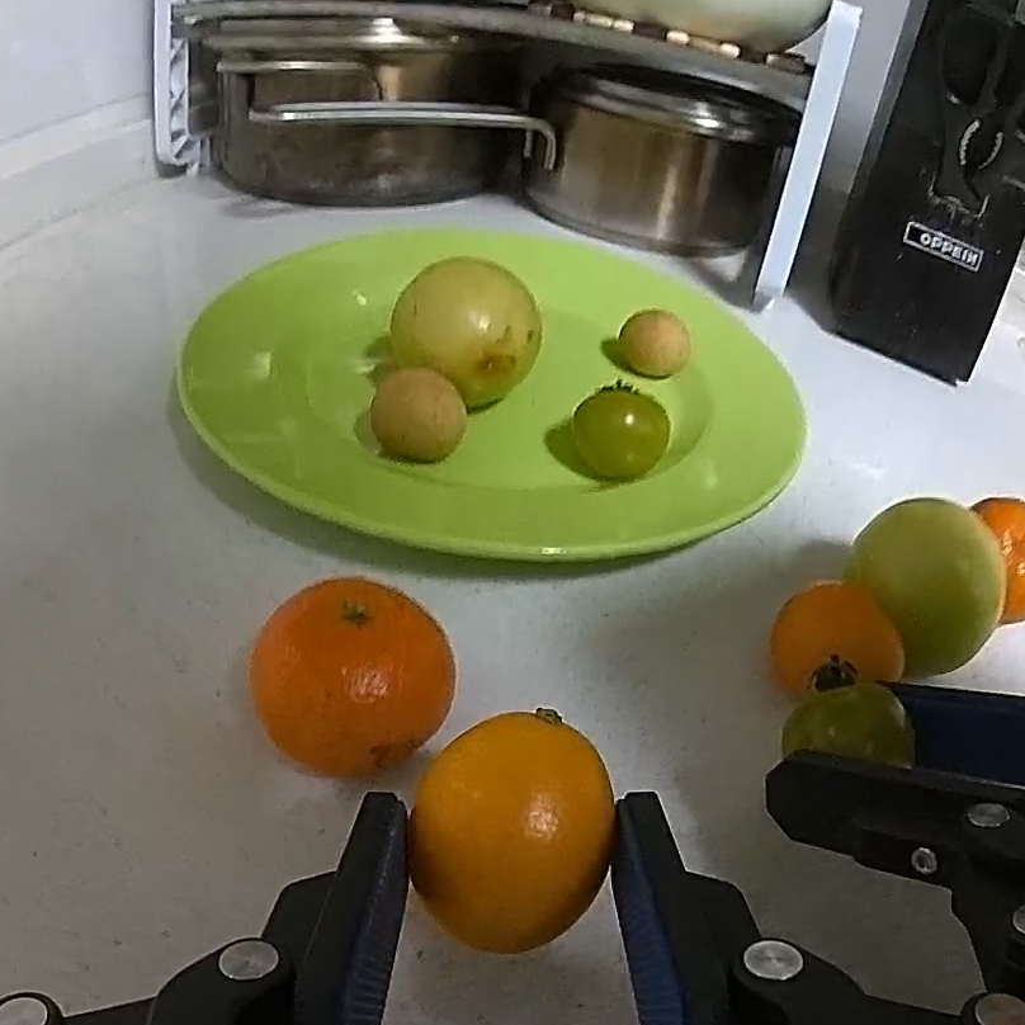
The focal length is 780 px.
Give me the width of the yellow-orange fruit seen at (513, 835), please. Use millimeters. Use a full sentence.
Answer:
In reality, the yellow-orange fruit seen at (513, 835) is 30 mm wide.
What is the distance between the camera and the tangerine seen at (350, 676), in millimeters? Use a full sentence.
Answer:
In this image, the depth of the tangerine seen at (350, 676) is roughly 145 mm.
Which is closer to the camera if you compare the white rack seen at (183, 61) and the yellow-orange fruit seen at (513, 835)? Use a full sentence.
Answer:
Depth-wise, of the white rack seen at (183, 61) and the yellow-orange fruit seen at (513, 835), the nearer is the yellow-orange fruit.
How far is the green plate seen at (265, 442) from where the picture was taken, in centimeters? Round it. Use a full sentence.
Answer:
The green plate seen at (265, 442) lies at roughly 21 cm from the camera.
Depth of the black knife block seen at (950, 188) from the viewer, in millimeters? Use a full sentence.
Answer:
The distance between the lens and the black knife block seen at (950, 188) is 295 mm.
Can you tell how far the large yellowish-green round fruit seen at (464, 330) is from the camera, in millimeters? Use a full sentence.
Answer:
The distance between the lens and the large yellowish-green round fruit seen at (464, 330) is 227 mm.
